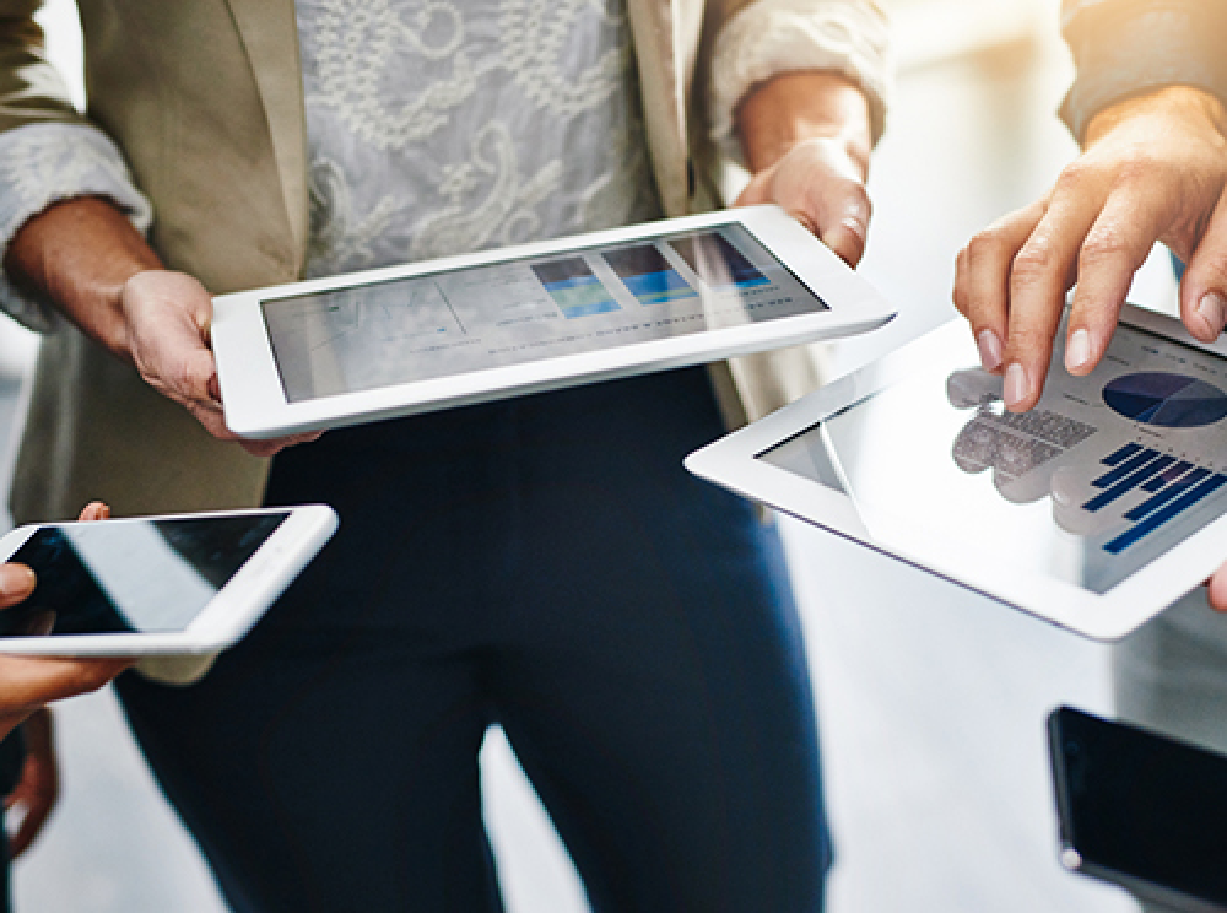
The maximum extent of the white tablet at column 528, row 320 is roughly 0.232 metres.
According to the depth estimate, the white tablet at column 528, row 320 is 0.560 metres from the camera.
